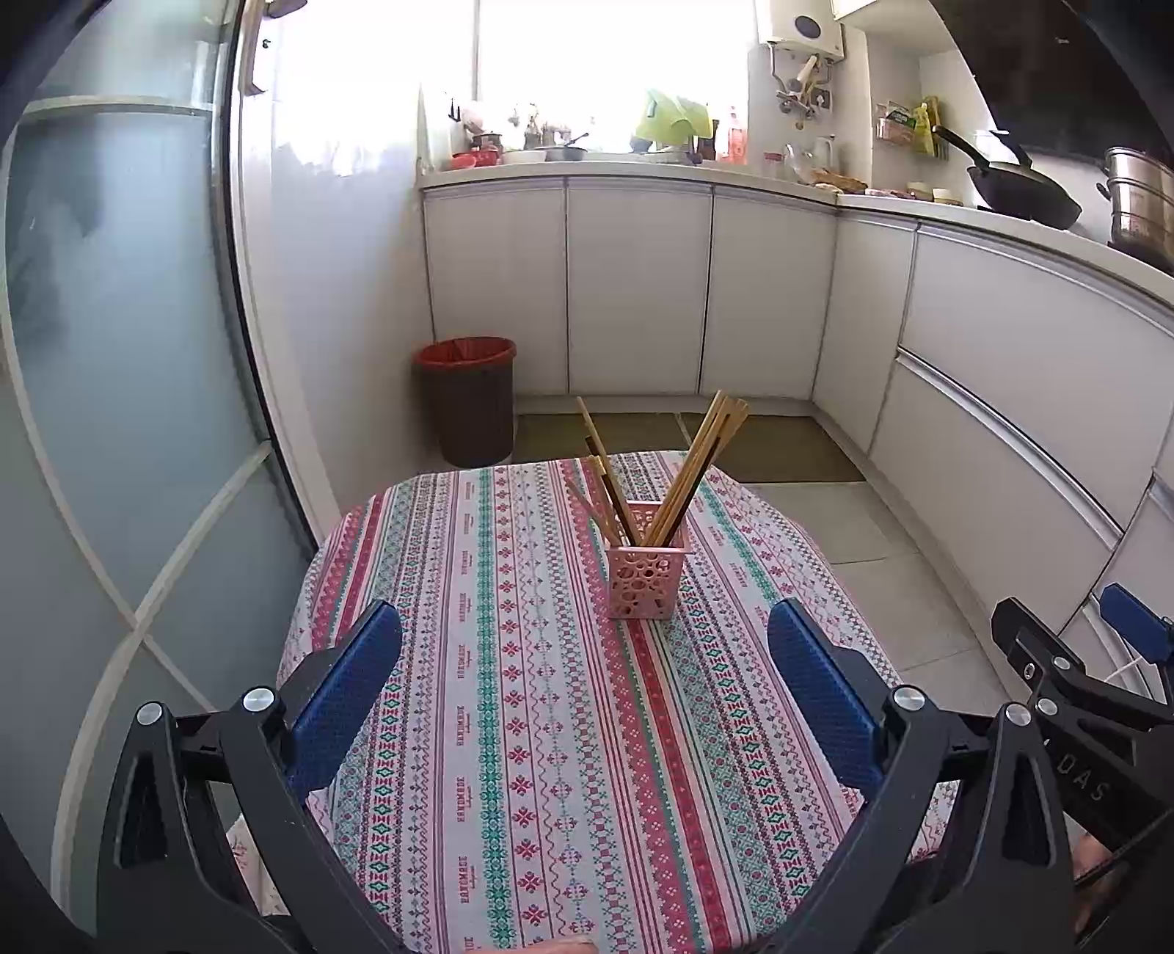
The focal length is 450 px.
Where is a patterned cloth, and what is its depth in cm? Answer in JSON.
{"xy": [552, 766], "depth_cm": 31.6}
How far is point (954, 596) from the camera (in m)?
0.717
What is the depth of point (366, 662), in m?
0.087
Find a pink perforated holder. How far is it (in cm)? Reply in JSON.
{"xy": [642, 574], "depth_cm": 41.6}
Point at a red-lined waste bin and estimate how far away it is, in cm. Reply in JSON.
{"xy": [467, 376], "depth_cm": 103.0}
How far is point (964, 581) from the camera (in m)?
0.683
